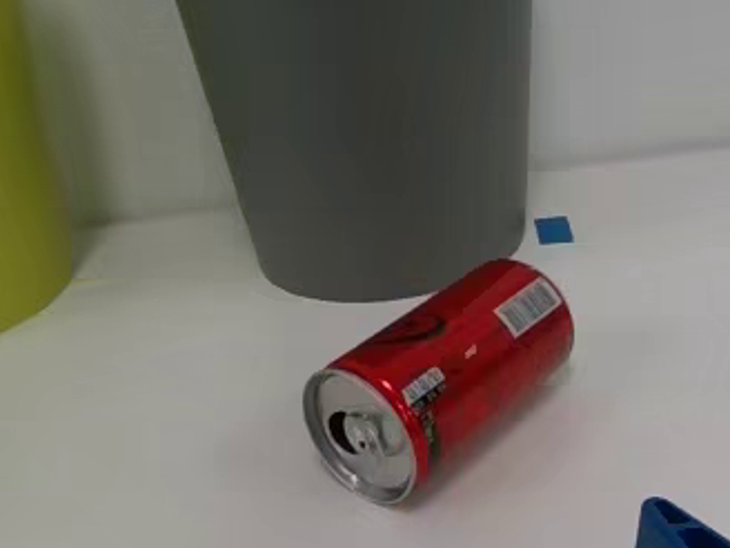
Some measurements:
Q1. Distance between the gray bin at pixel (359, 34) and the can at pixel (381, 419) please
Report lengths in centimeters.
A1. 17.6 centimeters

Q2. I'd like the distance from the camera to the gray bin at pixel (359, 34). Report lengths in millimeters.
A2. 379 millimeters

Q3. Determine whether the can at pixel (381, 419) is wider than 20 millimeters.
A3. yes

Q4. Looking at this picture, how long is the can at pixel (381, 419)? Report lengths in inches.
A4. 4.4 inches

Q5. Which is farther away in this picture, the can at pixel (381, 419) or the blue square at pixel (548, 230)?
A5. the blue square

